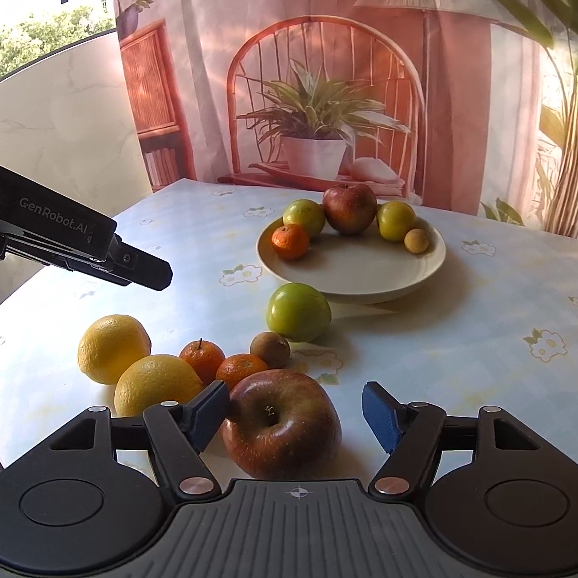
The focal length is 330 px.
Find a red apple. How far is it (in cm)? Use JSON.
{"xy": [281, 427], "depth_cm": 13.0}
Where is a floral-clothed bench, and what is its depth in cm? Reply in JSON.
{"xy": [510, 311], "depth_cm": 26.5}
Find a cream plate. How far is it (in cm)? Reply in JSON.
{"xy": [355, 271], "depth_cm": 32.8}
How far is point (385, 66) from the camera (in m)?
0.435
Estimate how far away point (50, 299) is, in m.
0.361
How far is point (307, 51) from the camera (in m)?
0.466
